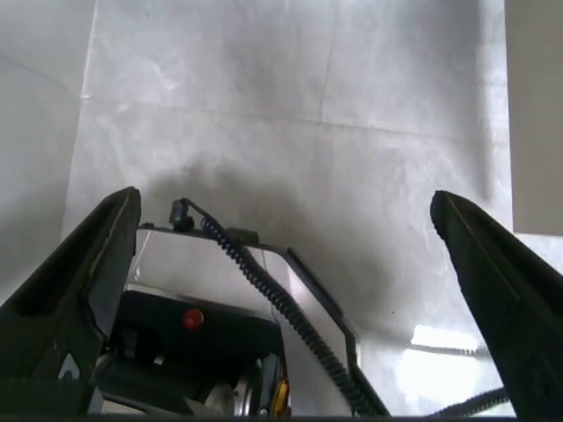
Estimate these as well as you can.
Between the point at (x=134, y=280) and the point at (x=243, y=46), which is at greater depth?
Options: the point at (x=134, y=280) | the point at (x=243, y=46)
the point at (x=243, y=46)
What is the distance between the camera and the point at (x=276, y=38)?
Options: 265 inches | 131 inches | 32 inches | 65 inches
32 inches
The point at (x=24, y=172) — depth?
Options: 47 inches | 21 inches | 31 inches | 14 inches
31 inches
